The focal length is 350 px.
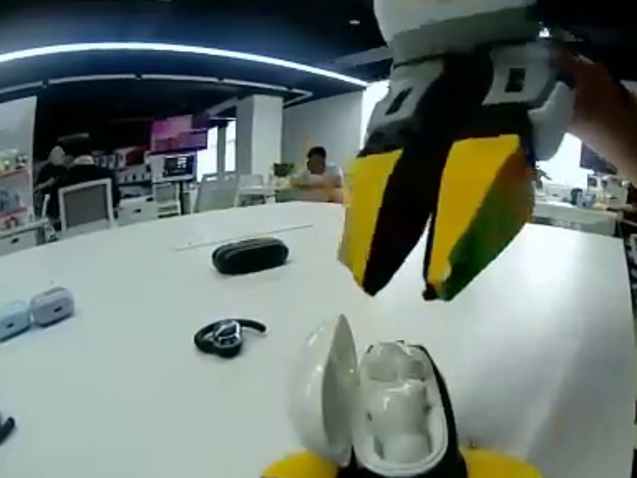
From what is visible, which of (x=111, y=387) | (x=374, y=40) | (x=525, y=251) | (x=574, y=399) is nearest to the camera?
(x=574, y=399)

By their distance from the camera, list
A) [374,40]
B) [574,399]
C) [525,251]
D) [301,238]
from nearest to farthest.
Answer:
[574,399] → [525,251] → [301,238] → [374,40]

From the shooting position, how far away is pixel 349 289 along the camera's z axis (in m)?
0.31

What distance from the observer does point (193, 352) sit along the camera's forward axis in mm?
205

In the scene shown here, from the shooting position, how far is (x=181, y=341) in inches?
8.68

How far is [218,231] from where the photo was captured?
2.271 ft

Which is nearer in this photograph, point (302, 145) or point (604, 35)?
point (604, 35)

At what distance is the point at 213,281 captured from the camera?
0.36 meters

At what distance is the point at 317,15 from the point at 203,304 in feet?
13.08

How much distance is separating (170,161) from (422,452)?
3405 millimetres

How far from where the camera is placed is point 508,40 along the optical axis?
12.4 centimetres

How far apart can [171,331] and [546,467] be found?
0.801 ft

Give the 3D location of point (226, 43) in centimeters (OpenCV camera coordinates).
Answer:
(-126.9, -241.0, 380.0)

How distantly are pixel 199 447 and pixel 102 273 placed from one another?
0.40 metres

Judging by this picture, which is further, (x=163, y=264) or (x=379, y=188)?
(x=163, y=264)

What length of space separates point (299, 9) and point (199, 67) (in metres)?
2.02

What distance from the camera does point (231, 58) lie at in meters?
4.43

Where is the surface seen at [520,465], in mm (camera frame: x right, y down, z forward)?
(51, 60, 67)

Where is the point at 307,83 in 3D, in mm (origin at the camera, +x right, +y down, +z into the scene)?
(-312, -2776, 5899)

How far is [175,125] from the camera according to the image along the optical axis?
2.95 meters

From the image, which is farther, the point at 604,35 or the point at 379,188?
the point at 604,35

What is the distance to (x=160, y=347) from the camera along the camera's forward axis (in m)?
0.21
